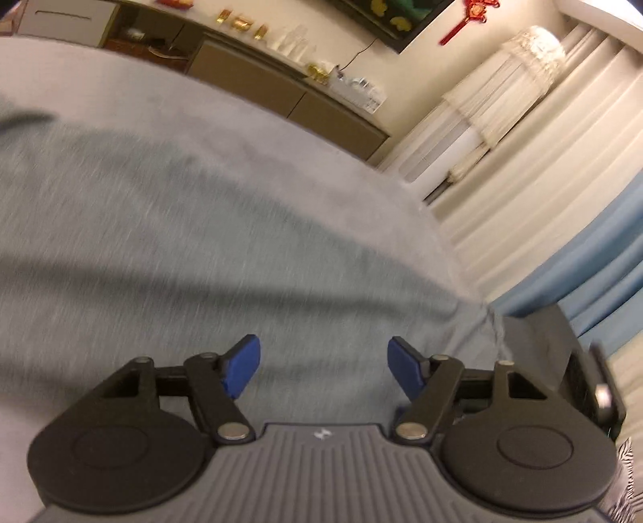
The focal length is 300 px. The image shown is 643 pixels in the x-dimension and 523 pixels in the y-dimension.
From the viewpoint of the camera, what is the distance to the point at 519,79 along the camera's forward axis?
1.213 meters

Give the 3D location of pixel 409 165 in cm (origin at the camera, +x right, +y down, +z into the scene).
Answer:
(54.2, -69.0, 176.9)

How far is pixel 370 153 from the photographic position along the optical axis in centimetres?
165.0

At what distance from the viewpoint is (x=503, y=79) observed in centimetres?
125.6

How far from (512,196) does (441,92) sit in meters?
0.846

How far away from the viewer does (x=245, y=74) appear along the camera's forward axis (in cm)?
110.9

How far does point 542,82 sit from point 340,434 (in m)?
2.111

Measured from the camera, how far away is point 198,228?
0.773ft

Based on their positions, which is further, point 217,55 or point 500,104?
point 500,104

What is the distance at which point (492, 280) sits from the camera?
1.580m

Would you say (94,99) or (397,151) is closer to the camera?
(94,99)

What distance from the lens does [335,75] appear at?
140.1cm

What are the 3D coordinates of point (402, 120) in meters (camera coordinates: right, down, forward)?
(0.528, -1.040, 1.804)

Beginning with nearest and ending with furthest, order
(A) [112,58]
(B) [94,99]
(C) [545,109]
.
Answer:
(B) [94,99], (A) [112,58], (C) [545,109]

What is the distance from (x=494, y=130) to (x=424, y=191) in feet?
2.060

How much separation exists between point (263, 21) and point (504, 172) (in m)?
1.635

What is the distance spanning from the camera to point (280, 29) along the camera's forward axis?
1.190m

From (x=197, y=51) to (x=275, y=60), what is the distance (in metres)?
0.363

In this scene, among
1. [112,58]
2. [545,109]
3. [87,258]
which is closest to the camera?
[87,258]

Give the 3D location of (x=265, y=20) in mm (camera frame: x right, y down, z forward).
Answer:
(-306, -1326, 1130)

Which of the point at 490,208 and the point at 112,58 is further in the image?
the point at 490,208

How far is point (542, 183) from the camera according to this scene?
134.7 cm

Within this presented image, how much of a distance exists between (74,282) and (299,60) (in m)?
1.553
